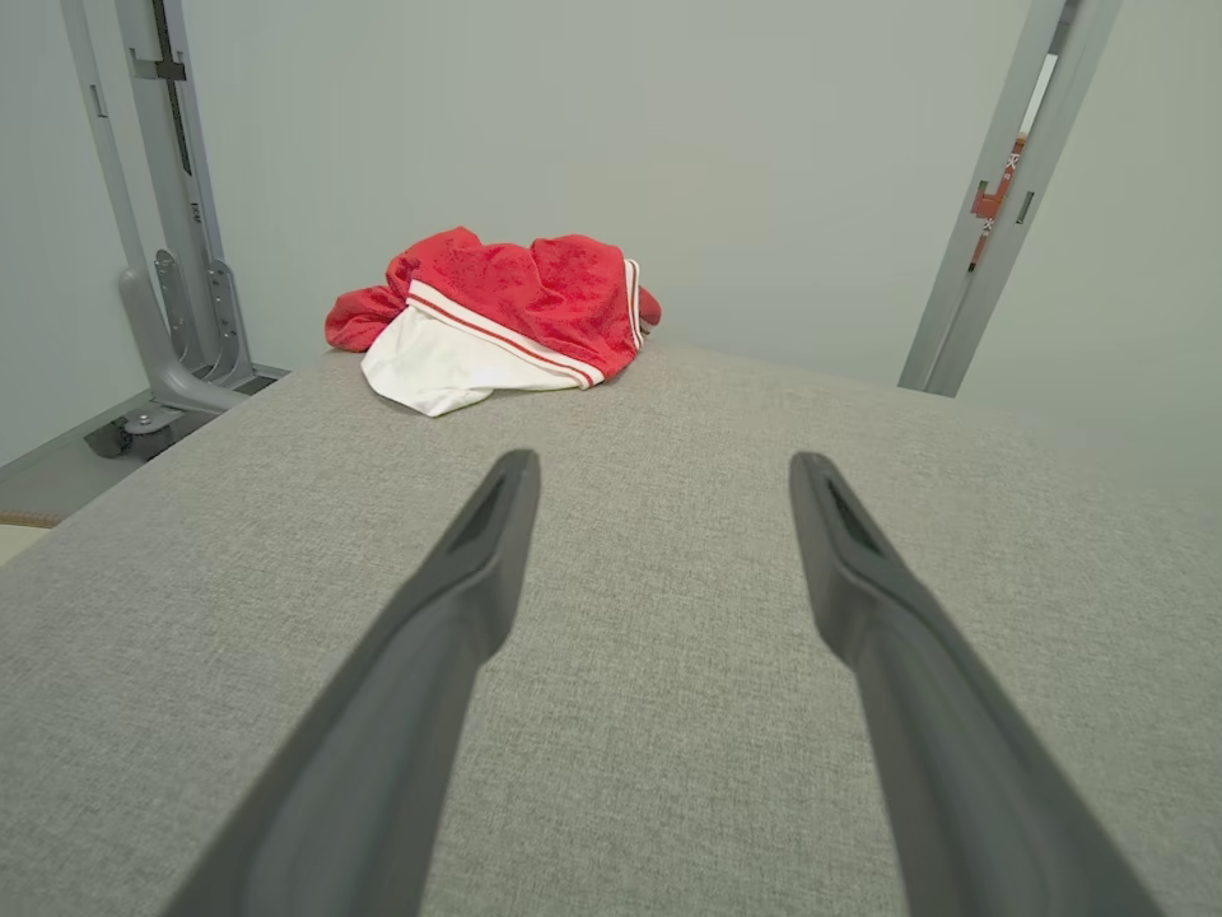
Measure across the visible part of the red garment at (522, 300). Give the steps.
True span ≈ 22.2 cm
Endpoints: (388, 282), (659, 319)
Span in pixels = sqrt((659 - 388)^2 + (319 - 282)^2) = 274 px
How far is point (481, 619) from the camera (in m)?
0.077
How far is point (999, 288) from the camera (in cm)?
71.6
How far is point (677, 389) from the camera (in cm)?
42.3
